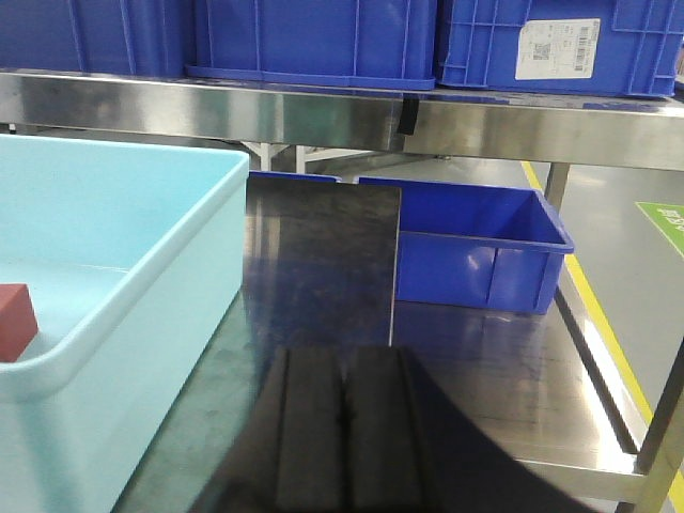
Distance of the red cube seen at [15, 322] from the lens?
Approximately 31.8 centimeters.
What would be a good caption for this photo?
A robot gripper's view of a shiny metal table with storage containers around it.
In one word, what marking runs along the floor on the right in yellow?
Line
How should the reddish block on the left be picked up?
Reach in from above and grip it by its opposite sides, keeping clear of the tub's rim.
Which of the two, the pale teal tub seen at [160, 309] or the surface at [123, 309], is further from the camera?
It's the pale teal tub seen at [160, 309].
